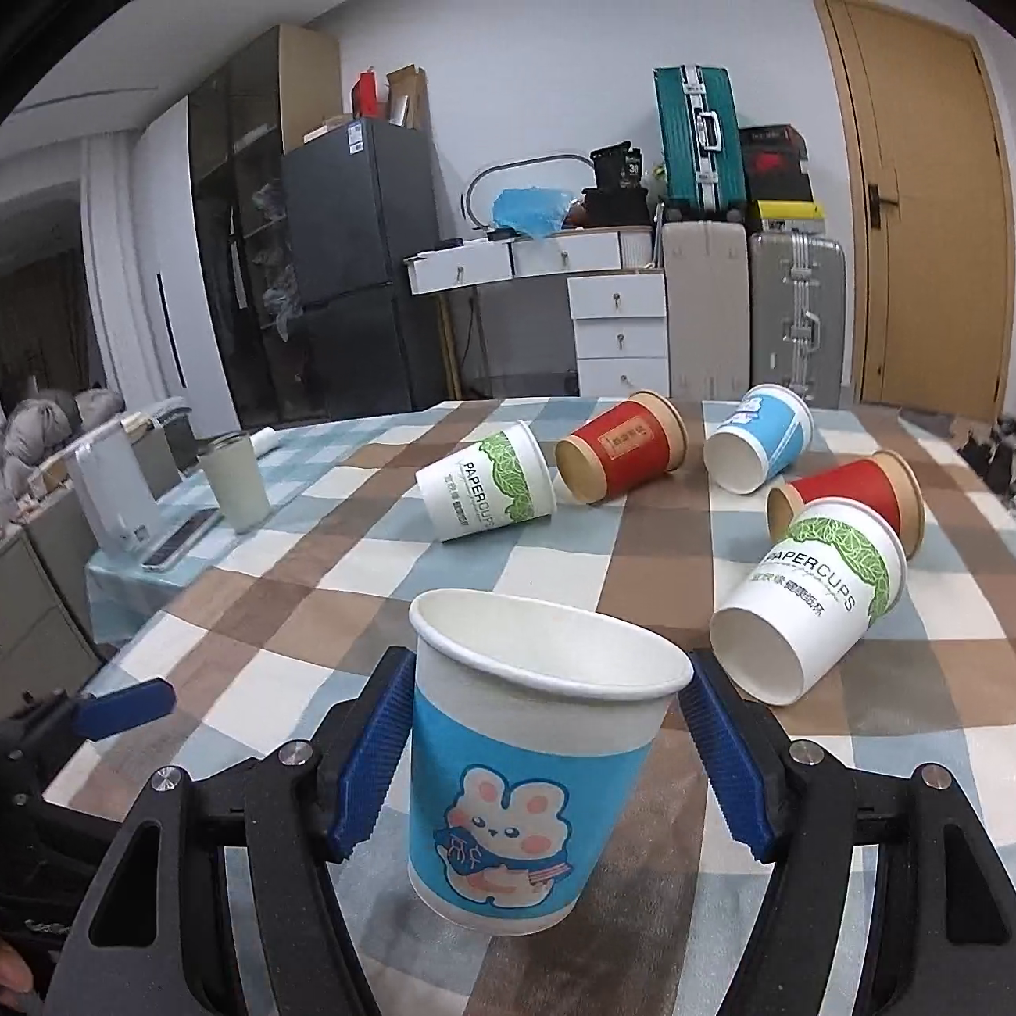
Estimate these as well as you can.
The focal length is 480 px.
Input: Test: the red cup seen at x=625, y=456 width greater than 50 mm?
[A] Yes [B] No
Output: A
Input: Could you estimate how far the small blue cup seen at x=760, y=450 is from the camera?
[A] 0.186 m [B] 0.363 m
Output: B
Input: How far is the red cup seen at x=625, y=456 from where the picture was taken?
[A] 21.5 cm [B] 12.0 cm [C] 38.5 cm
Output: C
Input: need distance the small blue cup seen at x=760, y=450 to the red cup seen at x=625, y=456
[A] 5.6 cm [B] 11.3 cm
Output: B
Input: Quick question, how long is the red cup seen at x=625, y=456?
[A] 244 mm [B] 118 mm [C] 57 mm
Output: B
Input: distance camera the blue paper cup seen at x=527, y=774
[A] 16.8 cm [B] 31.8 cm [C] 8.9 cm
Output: C
